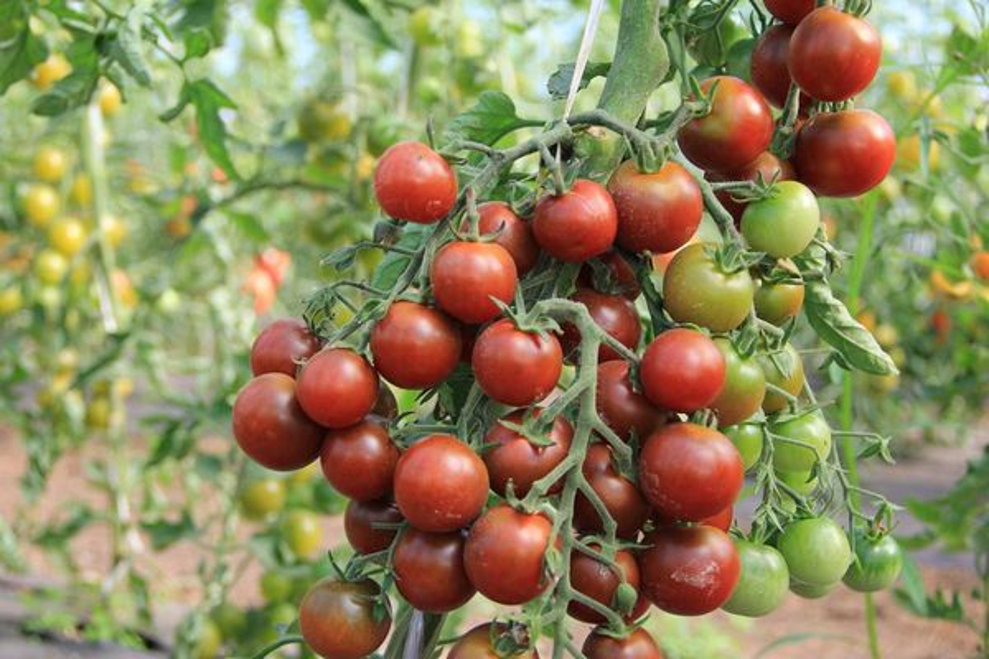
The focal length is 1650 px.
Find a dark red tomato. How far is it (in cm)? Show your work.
Pixel: (844, 152)
Opposite edges: (793, 163), (895, 140)
Apparent size = √((895 − 793)² + (163 − 140)²) = 105 px
Actual size ≈ 3.5 cm
Depth = focal length × actual size ÷ apparent size = 1650 × 3.5 ÷ 105 = 55.0 cm
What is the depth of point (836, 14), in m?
0.54
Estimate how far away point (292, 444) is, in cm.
52.9
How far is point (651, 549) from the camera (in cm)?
51.7
